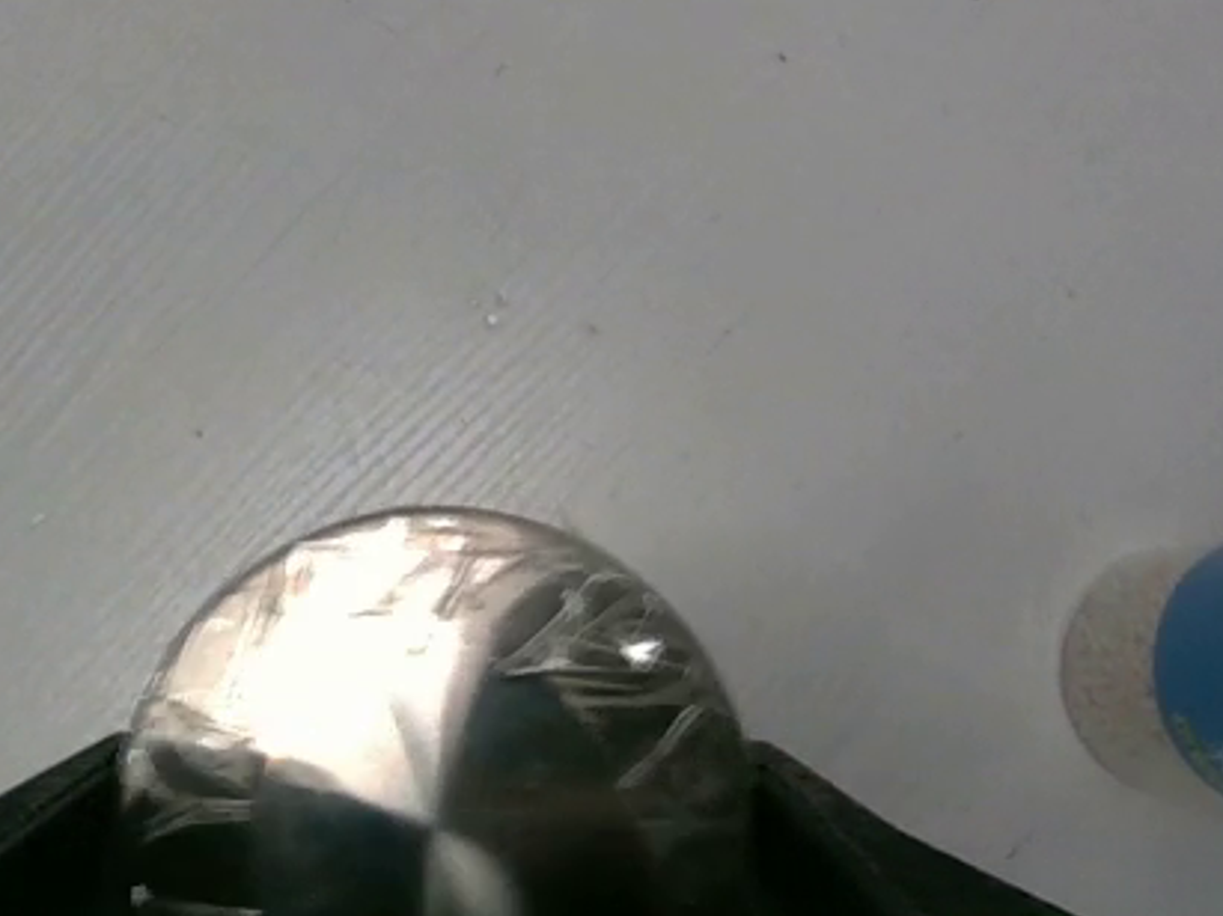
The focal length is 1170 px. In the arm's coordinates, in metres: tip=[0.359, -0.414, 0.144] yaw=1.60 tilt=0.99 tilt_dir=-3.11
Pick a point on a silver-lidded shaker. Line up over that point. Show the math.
Silver-lidded shaker: at (435, 816)
Going straight down, the gripper lands at: (435, 764)
Error right in the image ≈ 0.001 m
Error up in the image ≈ -0.005 m
Image right, in the arm's axes = (cos(yaw), sin(yaw)) = (cos(1.60), sin(1.60)) = (-0.029, 1.000)
Image up, in the arm's axes = (-sin(yaw), cos(yaw)) = (-1.000, -0.029)
Move = error right · image right + error up · image up = 0.001 · (-0.029, 1.000) + (-0.005) · (-1.000, -0.029) = (0.005, 0.001) m
New position = tip + move = (0.359, -0.414) + (0.005, 0.001) = (0.364, -0.413) m
Length of the move = √(0.005² + 0.001²) = 0.005 m
Lined up before the move (within 0.02 m)? 0.005 < 0.02, so yes
